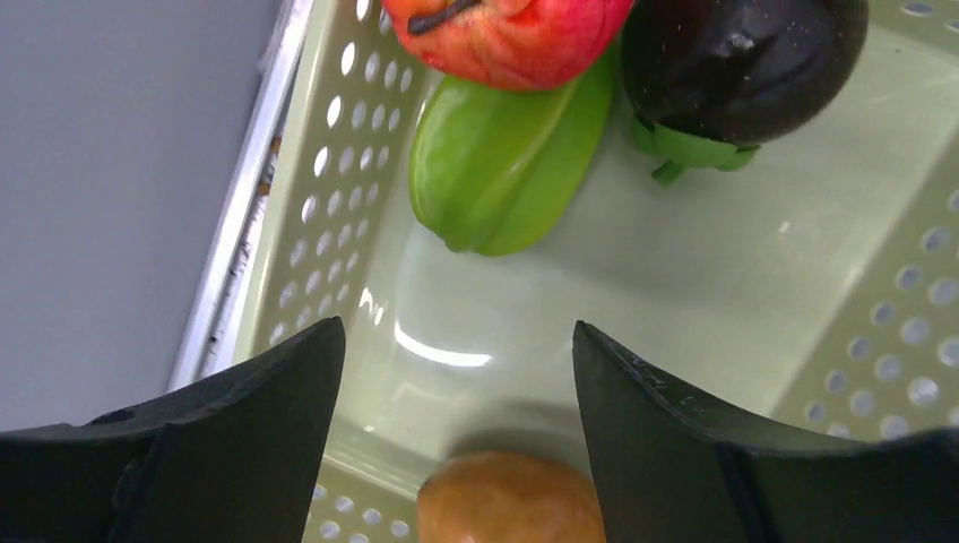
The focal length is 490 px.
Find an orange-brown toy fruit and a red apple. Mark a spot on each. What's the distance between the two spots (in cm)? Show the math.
Orange-brown toy fruit: pixel (501, 497), depth ≈ 19.3 cm
Red apple: pixel (517, 45), depth ≈ 11.5 cm
Gap across the image ≈ 14.2 cm
Depth gap = 19.3 - 11.5 = 7.8 cm
Straight-line distance = √(gap across the image² + depth gap²) = √(14.2² + 7.8²) = 16.2 cm
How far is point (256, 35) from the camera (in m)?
0.223
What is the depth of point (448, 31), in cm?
11.9
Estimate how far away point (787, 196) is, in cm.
18.9
